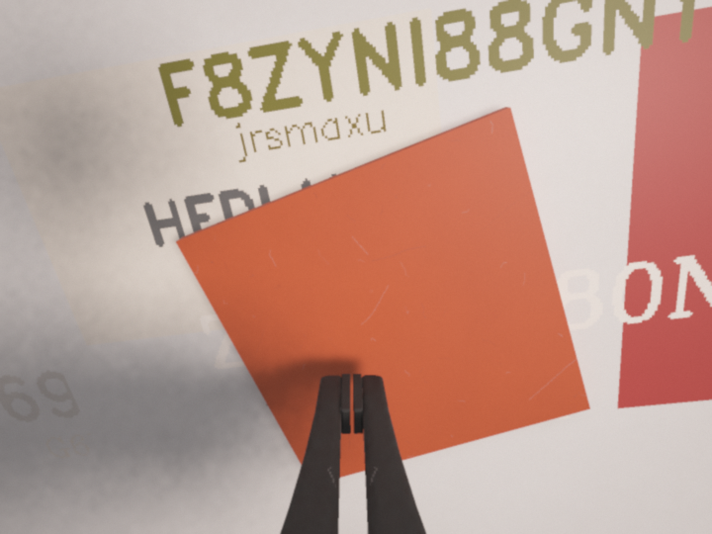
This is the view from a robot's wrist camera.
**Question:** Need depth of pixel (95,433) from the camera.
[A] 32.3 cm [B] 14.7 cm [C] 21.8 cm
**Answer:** B

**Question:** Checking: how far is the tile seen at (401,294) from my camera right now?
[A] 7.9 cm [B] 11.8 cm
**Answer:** B

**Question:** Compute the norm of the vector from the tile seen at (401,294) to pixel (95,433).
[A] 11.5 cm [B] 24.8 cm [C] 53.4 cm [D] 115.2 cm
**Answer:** A

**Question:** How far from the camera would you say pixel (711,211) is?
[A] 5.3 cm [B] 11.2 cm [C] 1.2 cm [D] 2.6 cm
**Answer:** B

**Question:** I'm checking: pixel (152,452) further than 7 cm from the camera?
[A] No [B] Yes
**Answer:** B

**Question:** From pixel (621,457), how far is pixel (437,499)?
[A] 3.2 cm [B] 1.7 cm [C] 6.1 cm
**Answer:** C

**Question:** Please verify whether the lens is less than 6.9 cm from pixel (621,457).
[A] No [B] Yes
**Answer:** A

